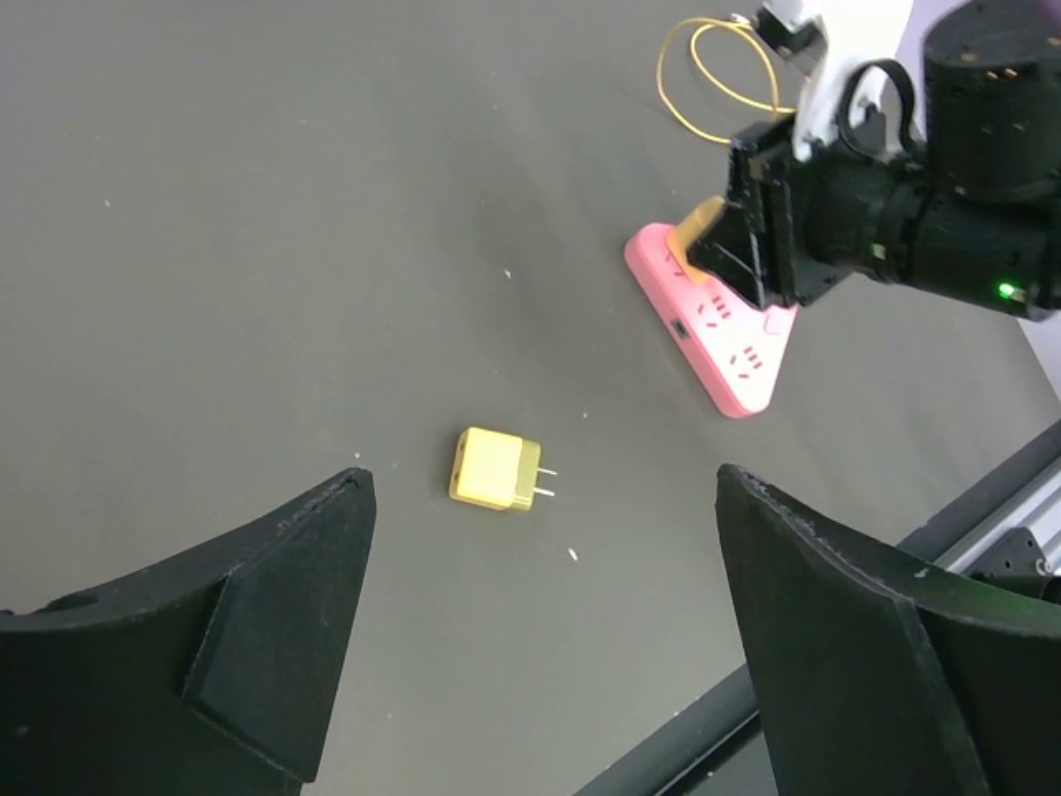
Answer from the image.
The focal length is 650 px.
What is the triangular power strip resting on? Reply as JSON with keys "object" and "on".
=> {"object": "triangular power strip", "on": "grey surface"}
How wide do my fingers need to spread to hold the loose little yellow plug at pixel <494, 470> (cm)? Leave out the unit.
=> 4.9
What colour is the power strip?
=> The power strip is pink.
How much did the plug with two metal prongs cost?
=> The photo can't show what the plug cost, so I can't tell.
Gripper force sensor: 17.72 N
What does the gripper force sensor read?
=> The gripper force sensor reads 17.72 N.
